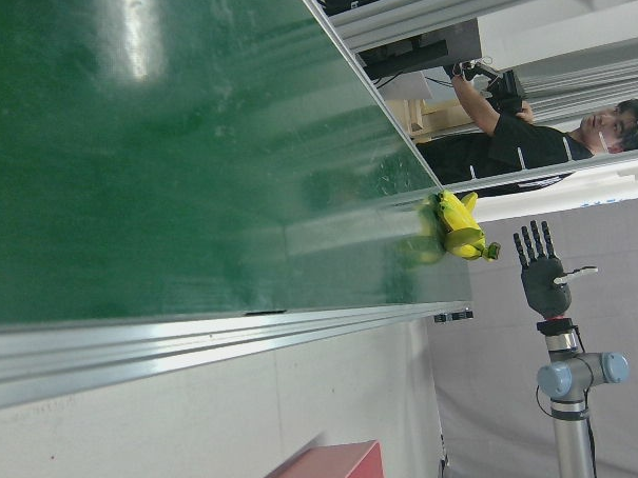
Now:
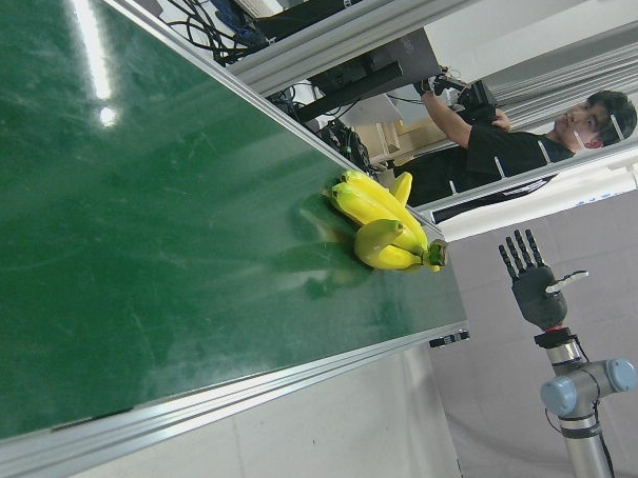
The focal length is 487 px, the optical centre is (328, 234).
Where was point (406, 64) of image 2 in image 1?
[453, 44]
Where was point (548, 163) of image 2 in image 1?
[568, 161]
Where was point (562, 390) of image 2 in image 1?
[559, 374]
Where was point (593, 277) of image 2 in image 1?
[596, 275]
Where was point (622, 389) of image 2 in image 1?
[614, 380]
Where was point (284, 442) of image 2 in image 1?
[310, 386]
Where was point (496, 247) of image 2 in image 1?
[510, 235]
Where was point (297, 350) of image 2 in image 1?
[372, 294]
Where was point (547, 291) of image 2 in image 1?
[555, 281]
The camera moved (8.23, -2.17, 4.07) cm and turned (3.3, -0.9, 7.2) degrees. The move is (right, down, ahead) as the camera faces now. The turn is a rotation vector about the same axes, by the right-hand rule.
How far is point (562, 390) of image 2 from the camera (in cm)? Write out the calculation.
Match in image 1: (559, 374)
Lens distortion: small
Corrected for the turn = (559, 374) rotated by (-3.3, 0.9, -7.2) degrees = (590, 375)
Shift in x = 590 - 562 = 28 px
Pixels from centre = 590 - 328 = 262 px
Depth = (focal length * move right - pixels from centre * move ahead) / shift = (487 * 8.23 - 262 * 4.07) / 28 = (4008.01 - 1066.34) / 28 = 2941.67 / 28 = 105.1 cm
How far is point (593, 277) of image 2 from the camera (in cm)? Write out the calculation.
Match in image 1: (596, 275)
Lens distortion: small
Corrected for the turn = (596, 275) rotated by (-3.3, 0.9, -7.2) degrees = (612, 269)
Shift in x = 612 - 593 = 19 px
Pixels from centre = 612 - 328 = 284 px
Depth = (focal length * move right - pixels from centre * move ahead) / shift = (487 * 8.23 - 284 * 4.07) / 19 = (4008.01 - 1155.88) / 19 = 2852.13 / 19 = 150.1 cm
